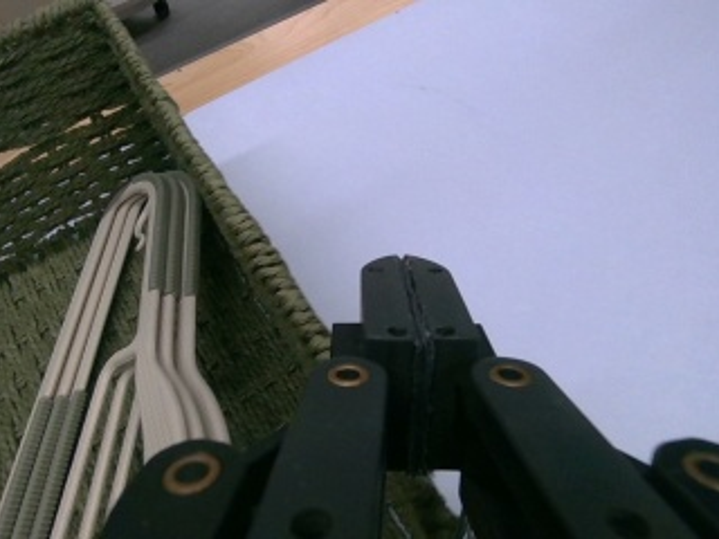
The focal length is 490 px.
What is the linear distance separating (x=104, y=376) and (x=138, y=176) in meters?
0.110

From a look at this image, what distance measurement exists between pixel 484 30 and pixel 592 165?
0.528 feet

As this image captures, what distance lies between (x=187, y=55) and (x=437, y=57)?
1.394 m

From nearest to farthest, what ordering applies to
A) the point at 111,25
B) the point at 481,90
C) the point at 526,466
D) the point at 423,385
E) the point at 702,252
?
the point at 526,466, the point at 423,385, the point at 111,25, the point at 702,252, the point at 481,90

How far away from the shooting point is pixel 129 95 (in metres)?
0.264

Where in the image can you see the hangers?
[160,313]

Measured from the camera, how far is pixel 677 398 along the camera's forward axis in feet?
0.705

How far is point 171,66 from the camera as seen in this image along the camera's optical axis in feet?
4.896

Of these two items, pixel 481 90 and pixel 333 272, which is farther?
pixel 481 90

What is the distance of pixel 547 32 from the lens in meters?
0.377

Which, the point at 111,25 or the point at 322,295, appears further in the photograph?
the point at 322,295

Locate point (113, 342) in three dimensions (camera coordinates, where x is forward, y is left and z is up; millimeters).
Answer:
(253, 130, -38)

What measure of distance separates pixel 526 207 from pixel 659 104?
129mm

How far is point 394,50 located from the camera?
15.09 inches

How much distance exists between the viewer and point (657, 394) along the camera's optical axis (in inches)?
8.54

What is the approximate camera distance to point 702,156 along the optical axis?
292 millimetres

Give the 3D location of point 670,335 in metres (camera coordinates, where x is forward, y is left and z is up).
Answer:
(0.232, -0.147, -0.031)

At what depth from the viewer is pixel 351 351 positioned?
90 mm
